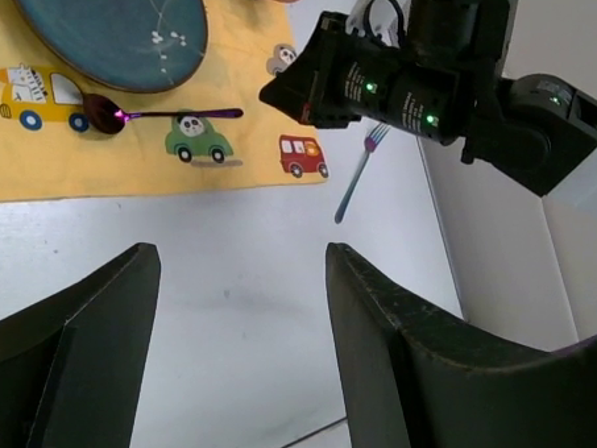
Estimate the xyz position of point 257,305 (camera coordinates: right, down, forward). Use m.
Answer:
(-0.044, 0.085, 0.549)

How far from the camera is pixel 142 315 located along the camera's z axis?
0.13 meters

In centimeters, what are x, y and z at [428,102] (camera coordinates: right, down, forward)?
(9.7, -9.2, 38.9)

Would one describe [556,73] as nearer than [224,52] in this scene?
No

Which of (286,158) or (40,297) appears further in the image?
(286,158)

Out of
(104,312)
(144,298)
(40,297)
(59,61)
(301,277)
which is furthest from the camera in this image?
(301,277)

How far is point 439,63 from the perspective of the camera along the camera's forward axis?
1.210 feet

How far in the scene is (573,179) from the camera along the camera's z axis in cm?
37.3

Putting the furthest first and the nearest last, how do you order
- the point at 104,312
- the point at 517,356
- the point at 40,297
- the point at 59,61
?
the point at 59,61, the point at 40,297, the point at 104,312, the point at 517,356

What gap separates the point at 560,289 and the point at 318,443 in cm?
47.7

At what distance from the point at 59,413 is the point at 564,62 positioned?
2.929 feet

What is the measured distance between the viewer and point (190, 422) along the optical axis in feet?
1.51

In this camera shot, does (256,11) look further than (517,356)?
Yes

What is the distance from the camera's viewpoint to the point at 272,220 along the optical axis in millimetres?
594

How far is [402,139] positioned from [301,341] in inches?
16.66

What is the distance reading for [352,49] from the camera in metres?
0.43

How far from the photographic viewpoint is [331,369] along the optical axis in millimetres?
610

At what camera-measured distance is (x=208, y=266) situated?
51.5cm

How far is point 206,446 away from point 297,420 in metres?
0.12

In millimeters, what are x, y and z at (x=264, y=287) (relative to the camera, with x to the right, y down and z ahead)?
(-38, 69, 563)

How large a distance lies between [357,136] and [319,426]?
403 millimetres

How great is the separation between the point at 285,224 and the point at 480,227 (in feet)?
1.42

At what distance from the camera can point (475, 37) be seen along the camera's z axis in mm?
351
